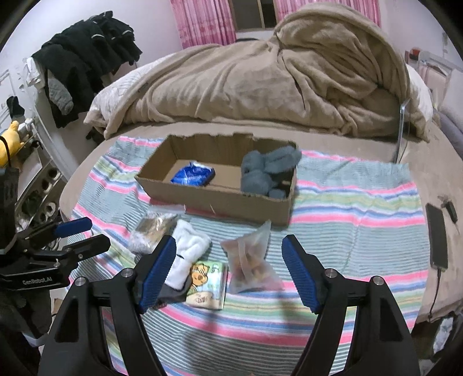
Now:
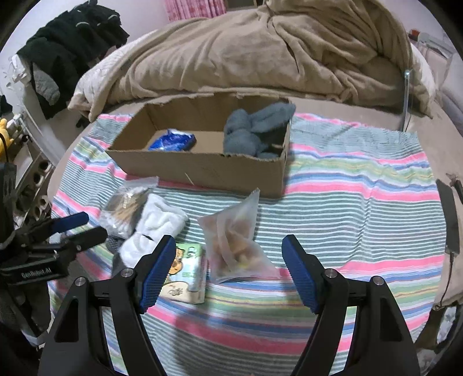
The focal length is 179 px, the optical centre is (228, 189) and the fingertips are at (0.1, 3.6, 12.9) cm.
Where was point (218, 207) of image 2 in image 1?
[236, 233]
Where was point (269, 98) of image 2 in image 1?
[280, 142]
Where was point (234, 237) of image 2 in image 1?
[251, 257]
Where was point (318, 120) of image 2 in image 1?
[320, 156]
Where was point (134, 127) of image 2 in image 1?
[158, 157]
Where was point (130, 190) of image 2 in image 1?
[160, 215]
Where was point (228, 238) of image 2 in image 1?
[247, 258]
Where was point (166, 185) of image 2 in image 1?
[190, 212]
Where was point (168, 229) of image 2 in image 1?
[197, 250]
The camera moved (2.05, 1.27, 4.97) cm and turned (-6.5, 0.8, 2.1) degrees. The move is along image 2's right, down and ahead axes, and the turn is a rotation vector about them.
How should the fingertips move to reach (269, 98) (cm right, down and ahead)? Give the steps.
Match in image 1: (280, 142)
Lens distortion: too large to triangulate
Depth ≈ 21.4 cm
Right of the camera ≈ 5.5 cm
Down from the camera ≈ -12.3 cm
Offset = (right, down, depth) - fingertips = (5.5, -12.3, 21.4) - (0.1, 3.6, 12.9) = (5.4, -15.9, 8.5) cm
Would closing now pinch that exact spot? no
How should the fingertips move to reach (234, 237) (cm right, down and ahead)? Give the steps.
Match in image 1: (251, 257)
Lens distortion: too large to triangulate
Depth ≈ 14.9 cm
Right of the camera = (x - centre x) · depth / focal length = (234 - 228) · 14.9 / 179 = 0.5 cm
Down from the camera = (y - centre y) · depth / focal length = (237 - 189) · 14.9 / 179 = 4.0 cm
Offset = (right, down, depth) - fingertips = (0.5, 4.0, 14.9) - (0.1, 3.6, 12.9) = (0.4, 0.4, 2.0) cm
Would closing now pinch that exact spot? no
